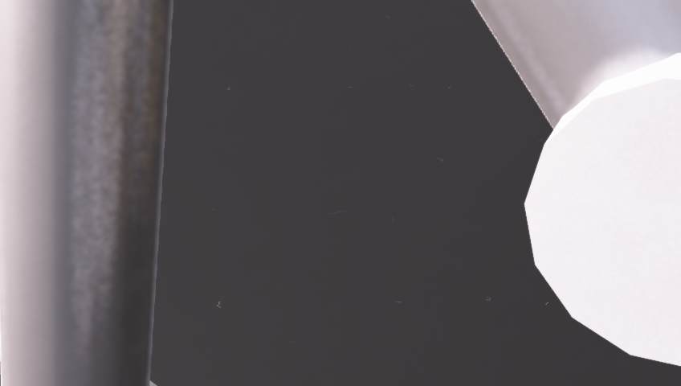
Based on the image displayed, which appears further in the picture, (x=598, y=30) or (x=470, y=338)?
(x=470, y=338)

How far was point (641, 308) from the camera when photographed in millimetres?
202

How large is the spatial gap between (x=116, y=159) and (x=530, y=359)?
392 mm

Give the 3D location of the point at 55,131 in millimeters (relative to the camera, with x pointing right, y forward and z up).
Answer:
(-70, 261, 15)

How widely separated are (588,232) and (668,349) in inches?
1.09

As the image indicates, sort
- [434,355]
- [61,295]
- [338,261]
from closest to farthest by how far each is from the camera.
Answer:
[61,295] → [434,355] → [338,261]

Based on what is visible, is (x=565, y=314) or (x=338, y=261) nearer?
(x=565, y=314)

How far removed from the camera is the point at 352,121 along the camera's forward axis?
91.5 centimetres

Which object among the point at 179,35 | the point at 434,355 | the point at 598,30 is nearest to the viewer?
the point at 598,30

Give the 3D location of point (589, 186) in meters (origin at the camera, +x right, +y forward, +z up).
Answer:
(0.045, 0.195, 0.001)

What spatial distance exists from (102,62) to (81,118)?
1.6 centimetres

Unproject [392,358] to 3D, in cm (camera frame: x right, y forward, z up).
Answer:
(3.0, 61.3, -9.4)

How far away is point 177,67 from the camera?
1034 mm

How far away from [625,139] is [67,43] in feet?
0.431

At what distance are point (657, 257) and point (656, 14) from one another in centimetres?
4.4

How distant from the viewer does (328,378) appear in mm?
597

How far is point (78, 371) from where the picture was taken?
0.301 m

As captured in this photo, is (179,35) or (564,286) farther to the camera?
(179,35)

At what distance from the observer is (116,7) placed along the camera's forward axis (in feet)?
0.816

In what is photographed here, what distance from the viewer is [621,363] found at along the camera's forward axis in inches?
23.90

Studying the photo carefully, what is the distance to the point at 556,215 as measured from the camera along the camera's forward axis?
20.0 cm

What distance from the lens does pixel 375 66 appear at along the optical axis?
3.390 feet
